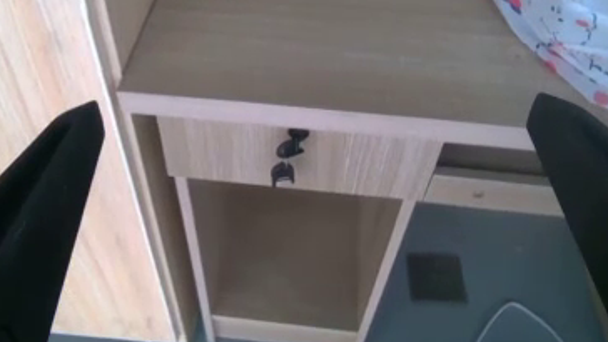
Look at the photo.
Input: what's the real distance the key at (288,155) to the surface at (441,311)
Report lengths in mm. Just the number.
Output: 741
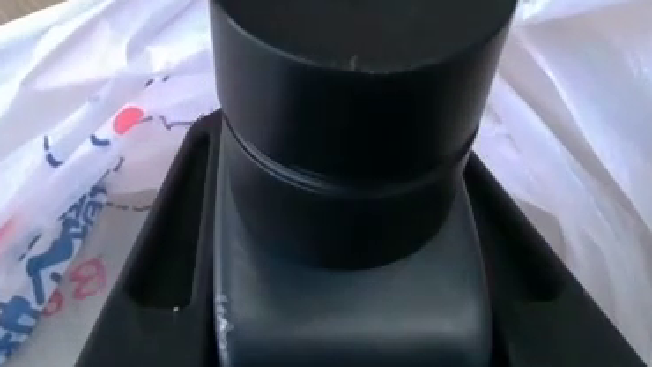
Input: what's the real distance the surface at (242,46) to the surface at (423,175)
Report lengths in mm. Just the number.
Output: 27
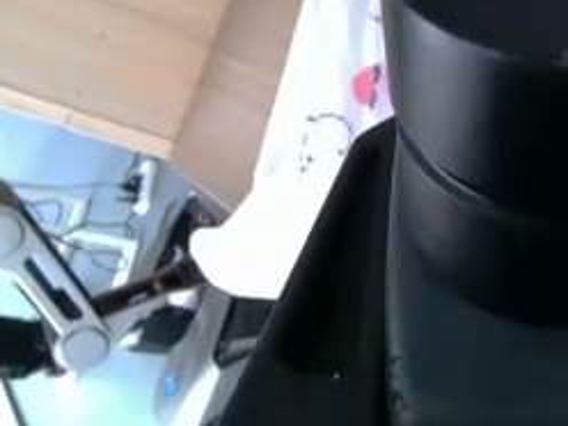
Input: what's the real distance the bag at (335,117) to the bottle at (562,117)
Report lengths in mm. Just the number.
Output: 462
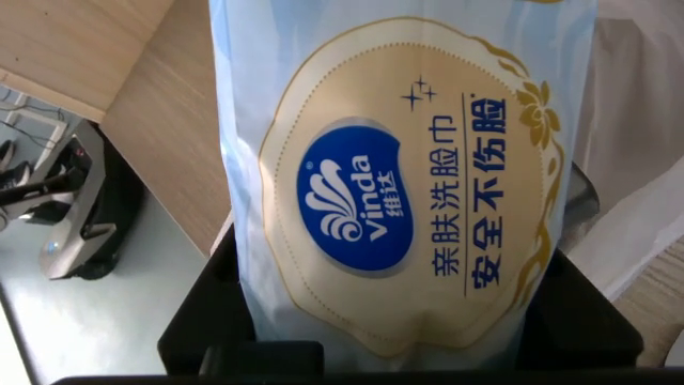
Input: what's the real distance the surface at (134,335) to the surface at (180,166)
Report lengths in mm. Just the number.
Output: 1202
